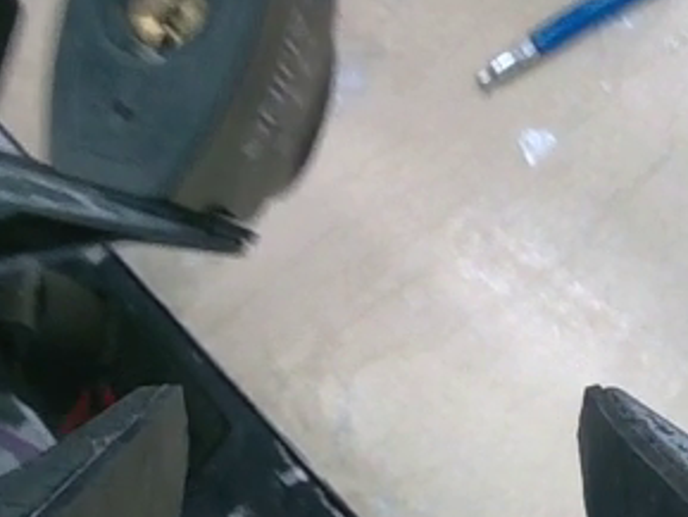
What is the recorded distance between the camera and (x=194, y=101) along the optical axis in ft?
0.47

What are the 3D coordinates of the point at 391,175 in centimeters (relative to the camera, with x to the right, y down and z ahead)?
(2.4, -4.1, 50.5)

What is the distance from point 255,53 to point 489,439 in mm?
329

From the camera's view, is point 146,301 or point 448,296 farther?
point 146,301

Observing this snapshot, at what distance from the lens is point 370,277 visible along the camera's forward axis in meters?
0.49

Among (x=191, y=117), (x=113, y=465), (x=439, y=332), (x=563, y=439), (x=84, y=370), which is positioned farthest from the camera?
(x=84, y=370)

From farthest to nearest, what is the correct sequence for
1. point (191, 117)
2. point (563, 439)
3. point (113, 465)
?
point (563, 439)
point (191, 117)
point (113, 465)

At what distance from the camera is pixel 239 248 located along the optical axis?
17.6cm

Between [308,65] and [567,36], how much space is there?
13.79 inches

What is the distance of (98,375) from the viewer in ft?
1.69

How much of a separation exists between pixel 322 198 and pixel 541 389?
0.488 ft

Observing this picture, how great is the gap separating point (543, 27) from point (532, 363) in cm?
16.1

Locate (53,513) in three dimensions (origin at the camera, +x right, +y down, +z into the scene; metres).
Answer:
(-0.025, 0.022, 0.092)

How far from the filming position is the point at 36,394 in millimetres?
497

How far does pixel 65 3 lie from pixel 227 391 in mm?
367

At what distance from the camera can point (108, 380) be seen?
516mm

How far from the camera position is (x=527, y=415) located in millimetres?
442

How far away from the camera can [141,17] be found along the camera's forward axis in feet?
0.48

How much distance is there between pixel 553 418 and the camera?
0.44 metres

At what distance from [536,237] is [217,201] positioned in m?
0.32

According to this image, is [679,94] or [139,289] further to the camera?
[139,289]

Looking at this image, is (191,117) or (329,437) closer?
(191,117)

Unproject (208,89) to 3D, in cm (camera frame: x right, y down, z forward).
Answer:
(-1.8, -2.3, 14.2)
